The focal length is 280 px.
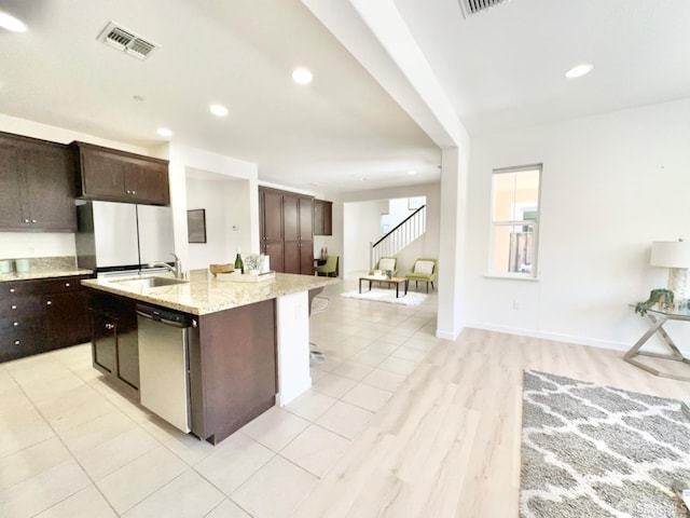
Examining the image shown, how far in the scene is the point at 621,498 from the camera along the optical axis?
140 centimetres

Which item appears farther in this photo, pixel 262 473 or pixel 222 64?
pixel 222 64

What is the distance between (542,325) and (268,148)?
4.49 meters

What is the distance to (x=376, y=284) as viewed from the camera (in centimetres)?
769

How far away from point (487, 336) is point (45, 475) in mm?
4144

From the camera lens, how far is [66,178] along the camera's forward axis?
3.38 m

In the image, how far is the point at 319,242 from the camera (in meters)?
9.11

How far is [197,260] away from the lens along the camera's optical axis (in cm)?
552

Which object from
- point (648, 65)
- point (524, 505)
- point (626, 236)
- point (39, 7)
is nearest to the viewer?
point (524, 505)

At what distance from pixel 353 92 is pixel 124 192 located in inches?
124

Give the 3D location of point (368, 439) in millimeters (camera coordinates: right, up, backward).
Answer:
(149, -1164, -1824)

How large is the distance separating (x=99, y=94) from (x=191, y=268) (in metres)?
3.23

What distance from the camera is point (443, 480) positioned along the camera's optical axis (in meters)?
1.52

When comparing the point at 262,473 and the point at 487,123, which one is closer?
the point at 262,473

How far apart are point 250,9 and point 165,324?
1950mm

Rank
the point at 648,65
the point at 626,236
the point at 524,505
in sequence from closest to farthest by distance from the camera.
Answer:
the point at 524,505, the point at 648,65, the point at 626,236

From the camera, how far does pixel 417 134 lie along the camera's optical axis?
12.2 ft

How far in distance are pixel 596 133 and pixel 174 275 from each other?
4804 millimetres

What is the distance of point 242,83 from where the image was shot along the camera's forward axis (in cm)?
247

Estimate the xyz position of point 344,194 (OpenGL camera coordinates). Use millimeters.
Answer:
(-17, 1982, -8742)

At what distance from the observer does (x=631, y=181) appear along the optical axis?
3084mm

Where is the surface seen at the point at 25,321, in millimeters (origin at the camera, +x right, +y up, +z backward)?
(-3392, -658, -3002)

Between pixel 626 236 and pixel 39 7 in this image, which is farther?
pixel 626 236
